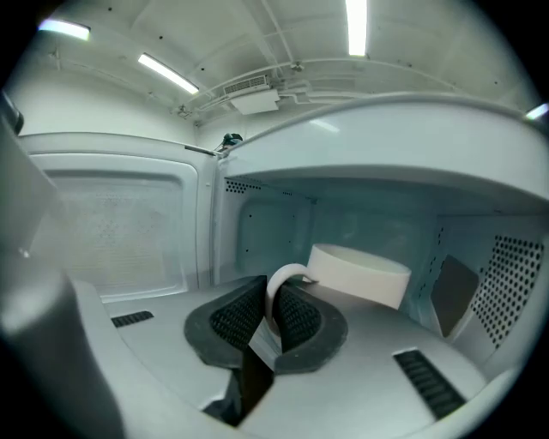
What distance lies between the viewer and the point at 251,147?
4.32 inches

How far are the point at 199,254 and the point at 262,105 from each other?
2960 mm

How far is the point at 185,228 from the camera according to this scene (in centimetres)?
14.3

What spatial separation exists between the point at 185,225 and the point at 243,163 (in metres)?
0.104

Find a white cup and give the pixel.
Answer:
(360,273)

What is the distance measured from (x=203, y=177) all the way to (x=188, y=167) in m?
0.023

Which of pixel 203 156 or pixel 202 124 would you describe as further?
pixel 202 124

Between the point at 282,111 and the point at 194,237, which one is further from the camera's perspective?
the point at 282,111

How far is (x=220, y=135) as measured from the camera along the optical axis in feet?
9.639

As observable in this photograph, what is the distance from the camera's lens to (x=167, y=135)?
2.491m

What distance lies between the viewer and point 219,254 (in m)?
0.175

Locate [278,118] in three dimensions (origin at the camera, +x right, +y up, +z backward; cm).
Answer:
(11.8, 205.9, -237.5)

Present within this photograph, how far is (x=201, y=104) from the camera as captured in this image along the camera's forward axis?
92.65 inches

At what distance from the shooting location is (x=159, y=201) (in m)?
0.116

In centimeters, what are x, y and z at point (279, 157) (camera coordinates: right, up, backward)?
(0.5, 4.2, -8.8)

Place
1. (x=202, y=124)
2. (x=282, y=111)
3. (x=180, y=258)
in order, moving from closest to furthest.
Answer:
(x=180, y=258)
(x=282, y=111)
(x=202, y=124)

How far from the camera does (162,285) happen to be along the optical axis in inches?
5.22

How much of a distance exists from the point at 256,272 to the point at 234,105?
10.174ft
